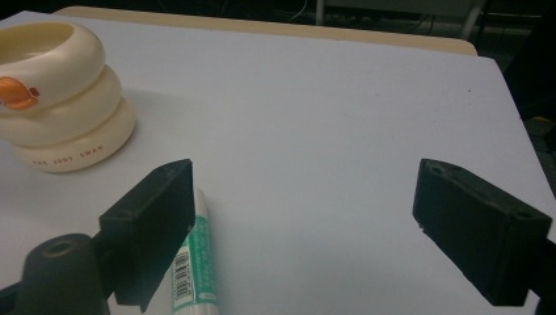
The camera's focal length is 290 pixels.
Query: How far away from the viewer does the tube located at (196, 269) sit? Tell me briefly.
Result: Approximately 16.5 centimetres.
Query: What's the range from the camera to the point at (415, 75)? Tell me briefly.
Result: 33.5 centimetres or so.
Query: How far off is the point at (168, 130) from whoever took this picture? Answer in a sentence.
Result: It's roughly 28.5 centimetres from the lens.
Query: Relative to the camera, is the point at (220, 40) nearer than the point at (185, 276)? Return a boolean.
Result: False
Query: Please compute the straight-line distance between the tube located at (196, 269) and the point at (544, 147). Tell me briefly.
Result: Around 147.9 centimetres.
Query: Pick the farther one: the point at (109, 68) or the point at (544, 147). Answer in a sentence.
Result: My answer is the point at (544, 147).
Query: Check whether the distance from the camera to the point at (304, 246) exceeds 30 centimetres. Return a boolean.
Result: False
